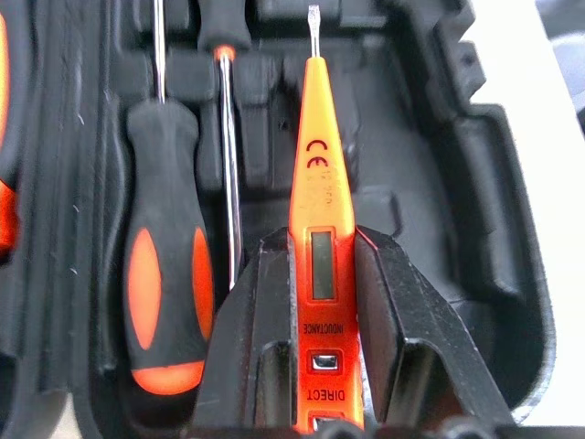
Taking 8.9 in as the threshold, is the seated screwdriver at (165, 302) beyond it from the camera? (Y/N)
N
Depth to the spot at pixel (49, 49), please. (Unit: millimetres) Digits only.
115
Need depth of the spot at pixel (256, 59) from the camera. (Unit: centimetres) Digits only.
12.8
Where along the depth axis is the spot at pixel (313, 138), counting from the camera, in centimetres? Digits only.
9.6
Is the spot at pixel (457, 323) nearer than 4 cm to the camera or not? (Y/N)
N
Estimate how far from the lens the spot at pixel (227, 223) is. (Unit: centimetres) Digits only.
11.7
